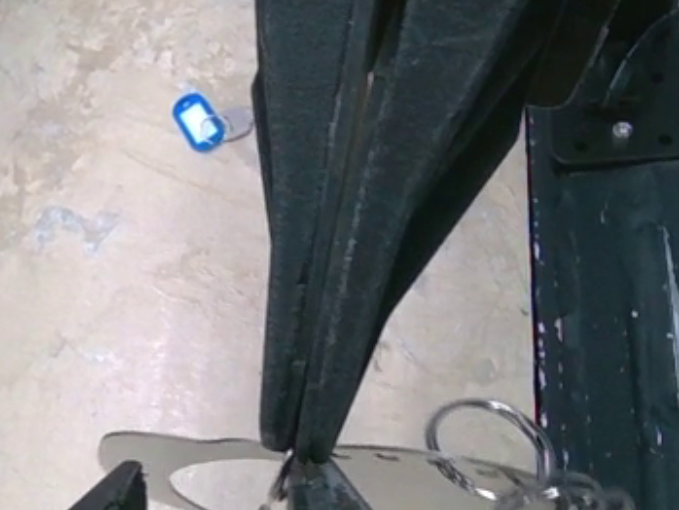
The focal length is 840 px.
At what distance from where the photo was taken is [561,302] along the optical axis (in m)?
0.417

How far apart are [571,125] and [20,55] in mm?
378

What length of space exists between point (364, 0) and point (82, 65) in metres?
0.504

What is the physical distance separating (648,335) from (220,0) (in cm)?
35.3

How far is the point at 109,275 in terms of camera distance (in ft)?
1.568

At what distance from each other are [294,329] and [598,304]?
31.6cm

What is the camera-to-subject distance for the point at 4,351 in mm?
465

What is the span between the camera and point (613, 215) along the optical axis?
1.424 feet

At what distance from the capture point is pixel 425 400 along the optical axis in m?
0.406

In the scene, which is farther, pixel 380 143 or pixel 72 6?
pixel 72 6

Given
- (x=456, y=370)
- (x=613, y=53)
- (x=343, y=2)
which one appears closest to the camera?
(x=343, y=2)

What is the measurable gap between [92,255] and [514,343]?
24.6 centimetres

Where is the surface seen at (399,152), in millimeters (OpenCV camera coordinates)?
(8, -13, 114)

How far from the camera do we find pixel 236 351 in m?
0.438

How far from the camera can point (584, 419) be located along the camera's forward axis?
386 mm

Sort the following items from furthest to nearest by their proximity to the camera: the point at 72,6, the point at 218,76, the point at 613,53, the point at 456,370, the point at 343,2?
the point at 72,6
the point at 218,76
the point at 613,53
the point at 456,370
the point at 343,2

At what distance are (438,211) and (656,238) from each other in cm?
31.2

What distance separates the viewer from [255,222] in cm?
47.8

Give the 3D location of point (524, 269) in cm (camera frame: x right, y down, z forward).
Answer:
(9.2, 0.8, 43.2)

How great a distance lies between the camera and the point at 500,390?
0.402 m

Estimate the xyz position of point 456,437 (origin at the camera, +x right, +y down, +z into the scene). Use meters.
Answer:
(0.054, 0.086, 0.394)

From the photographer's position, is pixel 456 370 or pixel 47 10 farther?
pixel 47 10

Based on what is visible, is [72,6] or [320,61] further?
[72,6]
